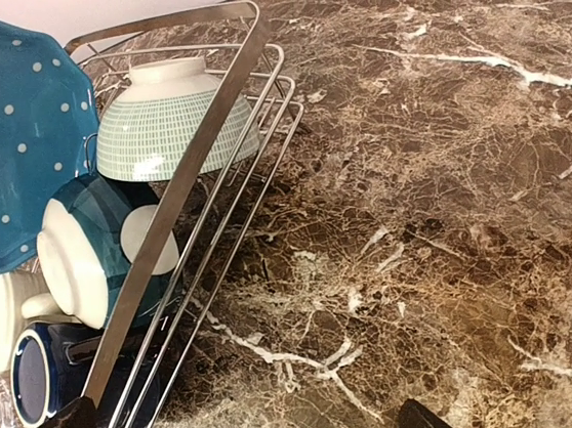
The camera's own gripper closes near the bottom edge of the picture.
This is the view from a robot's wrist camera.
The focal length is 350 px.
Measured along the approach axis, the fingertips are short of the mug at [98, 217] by 108 mm.
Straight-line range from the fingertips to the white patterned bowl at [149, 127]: 150 mm.
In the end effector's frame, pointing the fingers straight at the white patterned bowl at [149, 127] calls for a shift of 52 mm to the left and 69 mm up.
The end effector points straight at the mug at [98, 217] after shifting 81 mm to the left and 24 mm up.
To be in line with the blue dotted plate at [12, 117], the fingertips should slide 176 mm to the left.
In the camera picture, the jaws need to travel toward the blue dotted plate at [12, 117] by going up.
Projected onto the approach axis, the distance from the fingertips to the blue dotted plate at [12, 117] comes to 170 mm.
